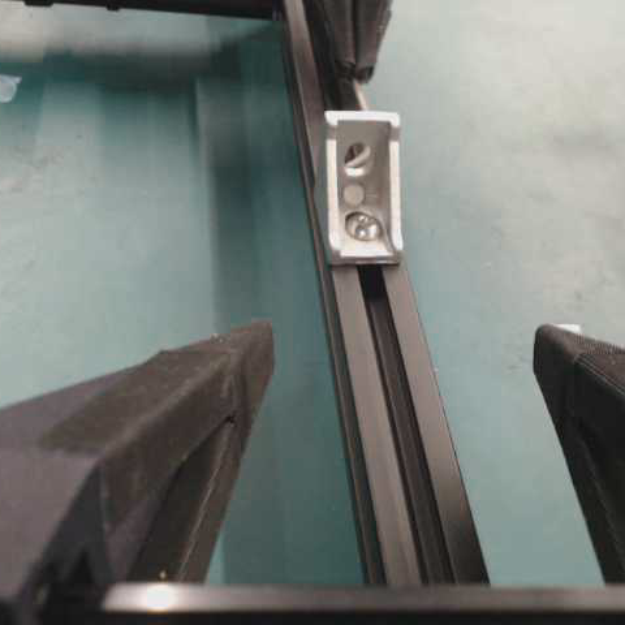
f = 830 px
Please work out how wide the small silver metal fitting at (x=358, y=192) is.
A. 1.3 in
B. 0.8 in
B.

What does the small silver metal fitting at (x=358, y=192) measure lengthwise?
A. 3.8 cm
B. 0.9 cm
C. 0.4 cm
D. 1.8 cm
A.

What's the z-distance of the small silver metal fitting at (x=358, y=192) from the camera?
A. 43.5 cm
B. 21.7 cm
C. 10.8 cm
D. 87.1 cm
B.

